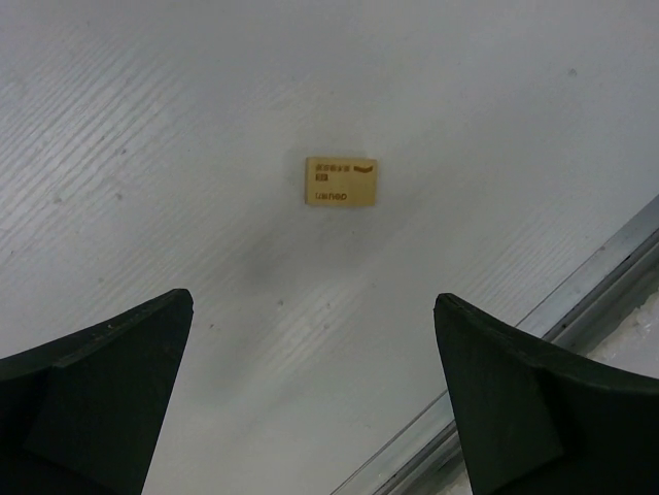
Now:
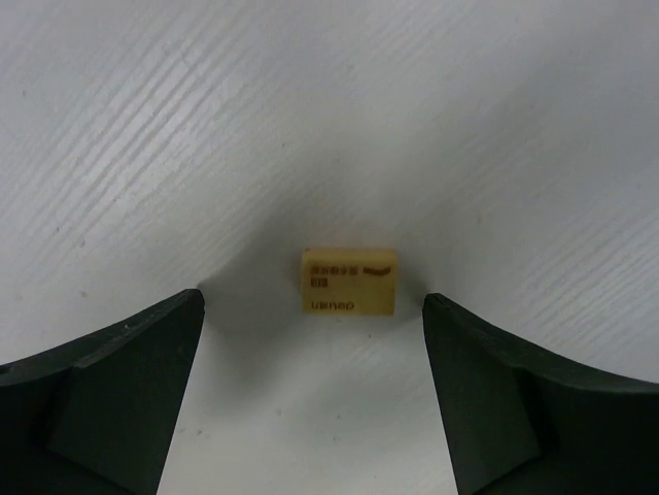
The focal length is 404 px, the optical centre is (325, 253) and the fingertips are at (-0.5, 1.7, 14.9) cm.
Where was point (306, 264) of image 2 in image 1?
[310, 165]
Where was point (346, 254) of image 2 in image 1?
[340, 158]
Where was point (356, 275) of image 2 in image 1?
[348, 172]
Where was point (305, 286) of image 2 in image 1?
[309, 182]
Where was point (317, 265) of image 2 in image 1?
[320, 164]
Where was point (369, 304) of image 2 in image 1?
[357, 196]
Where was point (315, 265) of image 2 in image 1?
[318, 164]
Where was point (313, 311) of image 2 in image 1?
[316, 201]
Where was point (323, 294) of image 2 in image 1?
[324, 186]
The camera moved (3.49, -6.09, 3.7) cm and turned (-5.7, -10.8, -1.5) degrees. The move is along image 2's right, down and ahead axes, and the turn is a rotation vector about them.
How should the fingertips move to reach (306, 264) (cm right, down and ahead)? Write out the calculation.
Match in image 1: (310, 165)
Lens distortion: small
Corrected for the turn = (310, 165) rotated by (5.7, 10.8, 1.5) degrees = (390, 121)
Shift in y = 121 − 264 = -143 px
Pixels from centre = 121 − 253 = -132 px
Depth = (focal length × move down − pixels from centre × move ahead) / shift = (404 × (-6.09) − (-132) × 3.7) / (-143) = (-2460.36 − (-488.4)) / (-143) = -1971.96 / (-143) = 13.8 cm
Right of the camera = (x − centre x) × depth / focal length = (306 − 325) × 13.8 / 404 = -0.6 cm
Down from the camera = (y − centre y) × depth / focal length = (264 − 253) × 13.8 / 404 = 0.4 cm
Offset = (right, down, depth) − fingertips = (-0.6, 0.4, 13.8) − (-0.5, 1.7, 14.9) = (-0.1, -1.3, -1.1) cm
If I closed now, would that point be between the fingertips? maybe
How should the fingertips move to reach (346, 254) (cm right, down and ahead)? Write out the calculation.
Match in image 1: (340, 158)
Lens distortion: small
Corrected for the turn = (340, 158) rotated by (5.7, 10.8, 1.5) degrees = (423, 113)
Shift in y = 113 − 254 = -141 px
Pixels from centre = 113 − 253 = -140 px
Depth = (focal length × move down − pixels from centre × move ahead) / shift = (404 × (-6.09) − (-140) × 3.7) / (-141) = (-2460.36 − (-518)) / (-141) = -1942.36 / (-141) = 13.8 cm
Right of the camera = (x − centre x) × depth / focal length = (346 − 325) × 13.8 / 404 = 0.7 cm
Down from the camera = (y − centre y) × depth / focal length = (254 − 253) × 13.8 / 404 = 0.0 cm
Offset = (right, down, depth) − fingertips = (0.7, 0.0, 13.8) − (-0.5, 1.7, 14.9) = (1.2, -1.7, -1.1) cm
If I closed now, would that point be between the fingertips? no
